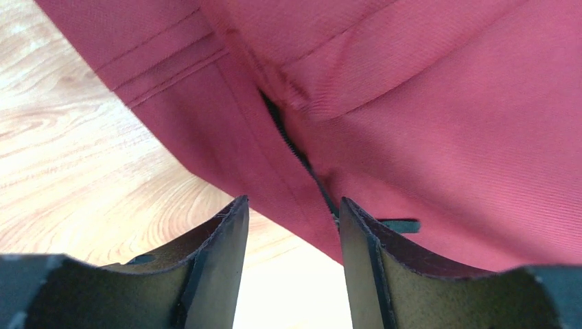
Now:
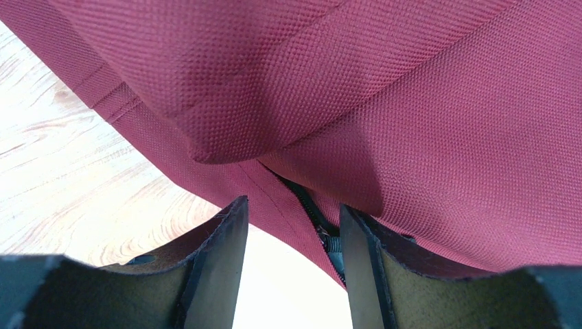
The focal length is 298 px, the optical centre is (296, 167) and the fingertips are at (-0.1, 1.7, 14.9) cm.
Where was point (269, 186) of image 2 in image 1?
[288, 174]
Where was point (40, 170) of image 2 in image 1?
[27, 162]
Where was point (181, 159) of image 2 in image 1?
[200, 147]
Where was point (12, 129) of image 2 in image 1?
[1, 114]
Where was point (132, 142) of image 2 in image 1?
[151, 128]
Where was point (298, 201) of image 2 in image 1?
[316, 188]
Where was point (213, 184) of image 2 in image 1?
[230, 173]
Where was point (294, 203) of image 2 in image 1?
[312, 190]
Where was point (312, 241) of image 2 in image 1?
[326, 231]
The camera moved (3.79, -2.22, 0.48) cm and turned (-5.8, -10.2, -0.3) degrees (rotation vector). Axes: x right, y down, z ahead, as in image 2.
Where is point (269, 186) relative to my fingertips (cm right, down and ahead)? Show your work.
Match in image 1: (288, 174)
Lens distortion: small
Corrected for the turn = (288, 174) rotated by (5.8, 10.2, 0.3) degrees = (342, 144)
Parallax in x = 342 − 269 = 73 px
Pixels from centre = 342 − 296 = 46 px
Depth = (focal length × move right − pixels from centre × move ahead) / parallax = (298 × 3.79 − 46 × 0.48) / 73 = (1129.42 − 22.08) / 73 = 1107.34 / 73 = 15.2 cm
Right of the camera = (x − centre x) × depth / focal length = (269 − 296) × 15.2 / 298 = -1.4 cm
Down from the camera = (y − centre y) × depth / focal length = (186 − 167) × 15.2 / 298 = 1.0 cm
From the fingertips = (right, down, depth) − fingertips = (-1.4, 1.0, 15.2) − (-0.1, 1.7, 14.9) = (-1.3, -0.7, 0.3) cm
If I closed now, would that point be between the fingertips? maybe
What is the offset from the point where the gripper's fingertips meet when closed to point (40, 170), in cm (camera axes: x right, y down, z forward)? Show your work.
Match in image 1: (27, 162)
Lens distortion: small
Corrected for the turn = (27, 162) rotated by (5.8, 10.2, 0.3) degrees = (109, 133)
Parallax in x = 109 − 40 = 69 px
Pixels from centre = 109 − 296 = -187 px
Depth = (focal length × move right − pixels from centre × move ahead) / parallax = (298 × 3.79 − (-187) × 0.48) / 69 = (1129.42 − (-89.76)) / 69 = 1219.18 / 69 = 17.7 cm
Right of the camera ≈ -15.4 cm
Down from the camera ≈ 0.2 cm
From the fingertips = (right, down, depth) − fingertips = (-15.4, 0.2, 17.7) − (-0.1, 1.7, 14.9) = (-15.3, -1.5, 2.8) cm
If I closed now, would that point be between the fingertips? no
